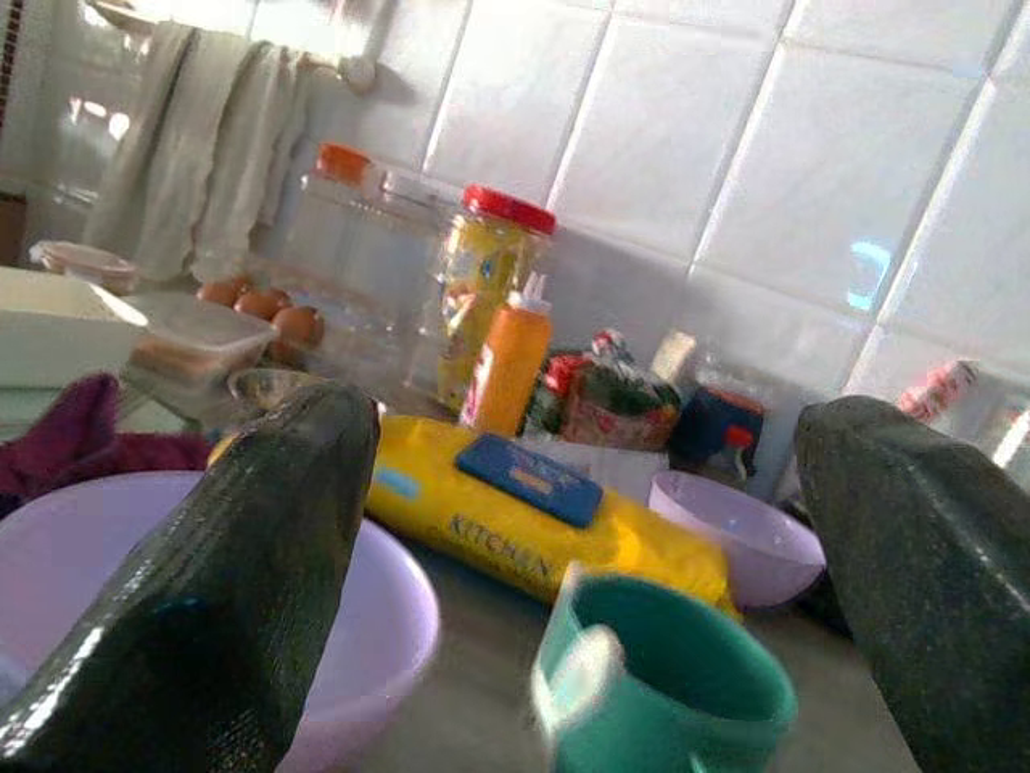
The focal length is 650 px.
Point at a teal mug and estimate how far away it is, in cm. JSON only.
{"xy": [609, 691], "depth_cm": 20.7}
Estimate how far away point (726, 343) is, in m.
0.663
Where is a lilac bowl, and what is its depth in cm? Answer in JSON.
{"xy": [770, 572], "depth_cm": 43.8}
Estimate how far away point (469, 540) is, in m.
0.363
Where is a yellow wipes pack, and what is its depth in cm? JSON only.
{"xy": [424, 498], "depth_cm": 37.4}
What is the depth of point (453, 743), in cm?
25.7
